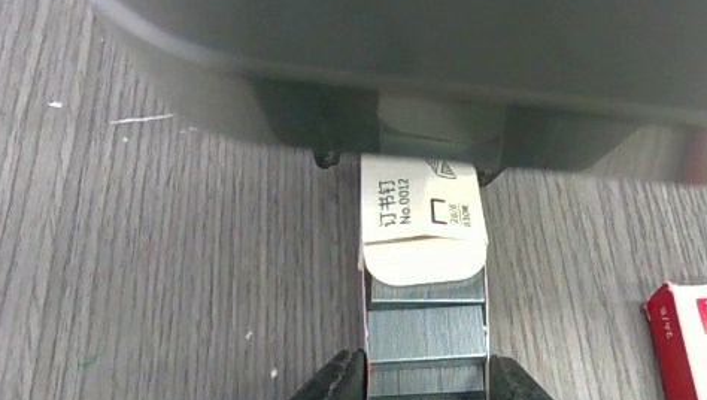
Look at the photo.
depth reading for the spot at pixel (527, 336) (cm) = 15.8
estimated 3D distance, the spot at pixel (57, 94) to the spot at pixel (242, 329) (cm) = 9.1
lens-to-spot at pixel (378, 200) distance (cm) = 15.2
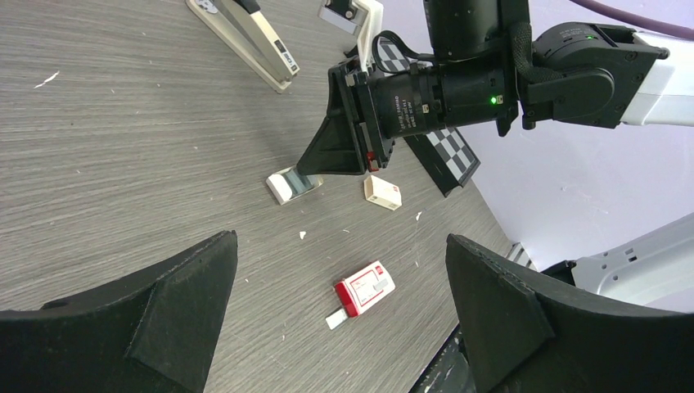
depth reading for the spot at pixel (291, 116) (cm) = 44.3
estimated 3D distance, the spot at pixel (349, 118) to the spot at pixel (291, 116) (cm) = 15.2
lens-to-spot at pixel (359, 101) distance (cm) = 30.7
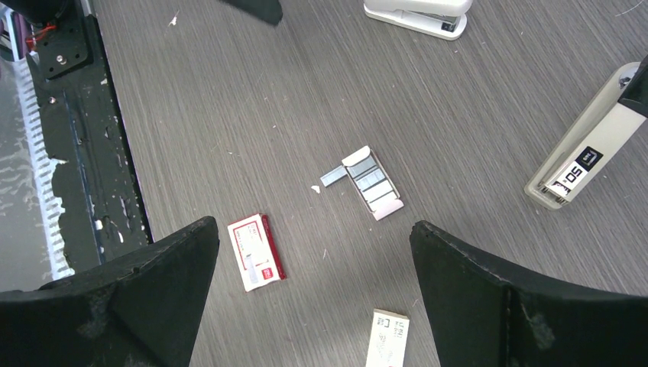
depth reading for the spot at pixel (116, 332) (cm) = 7.5
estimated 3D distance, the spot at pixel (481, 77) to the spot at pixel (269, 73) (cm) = 22.0
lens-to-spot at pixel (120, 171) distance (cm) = 38.5
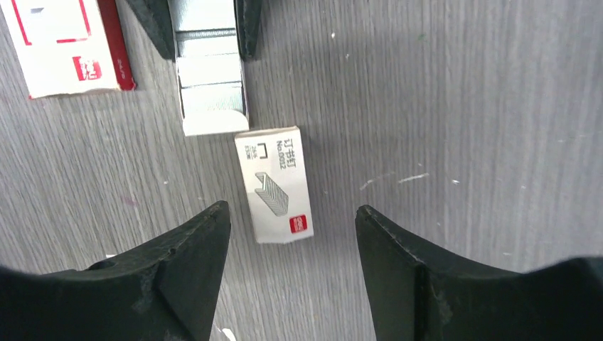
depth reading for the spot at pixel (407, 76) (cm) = 15.2
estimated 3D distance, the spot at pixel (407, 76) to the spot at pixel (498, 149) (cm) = 6.7
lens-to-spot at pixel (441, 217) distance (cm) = 17.7
